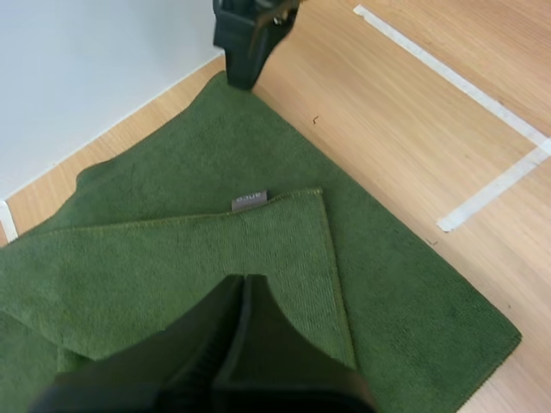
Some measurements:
depth at pixel (500, 62) (m) = 0.313
dist pixel (187, 295) to pixel (306, 33) (m) = 0.302
pixel (306, 33) z-depth (m) = 0.371
measured distance pixel (411, 379) to pixel (193, 122) (m) = 0.302
spatial distance pixel (264, 311) to pixel (402, 140) (m) = 0.254
measured depth of pixel (264, 311) (m) = 0.092
